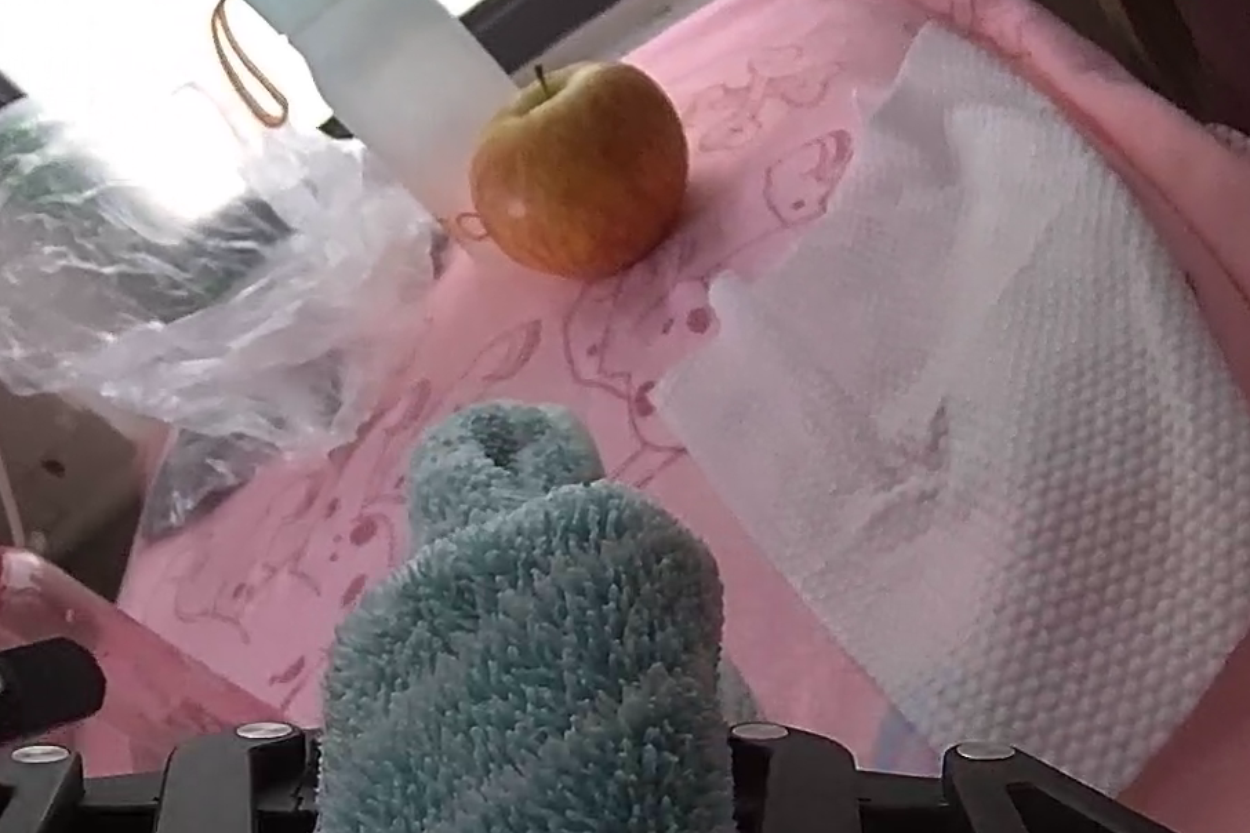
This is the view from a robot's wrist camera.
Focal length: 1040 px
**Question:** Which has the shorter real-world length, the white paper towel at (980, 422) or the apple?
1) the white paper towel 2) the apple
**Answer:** 2) the apple

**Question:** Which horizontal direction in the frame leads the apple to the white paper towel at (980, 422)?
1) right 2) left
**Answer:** 1) right

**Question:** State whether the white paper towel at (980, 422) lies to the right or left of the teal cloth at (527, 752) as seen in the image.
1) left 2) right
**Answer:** 2) right

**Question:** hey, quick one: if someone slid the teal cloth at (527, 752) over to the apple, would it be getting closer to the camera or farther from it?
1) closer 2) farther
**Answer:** 2) farther

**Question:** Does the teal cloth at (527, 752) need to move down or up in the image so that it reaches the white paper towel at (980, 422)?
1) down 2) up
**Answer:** 2) up

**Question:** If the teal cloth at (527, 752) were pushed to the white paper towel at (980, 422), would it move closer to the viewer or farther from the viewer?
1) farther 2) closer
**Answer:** 1) farther

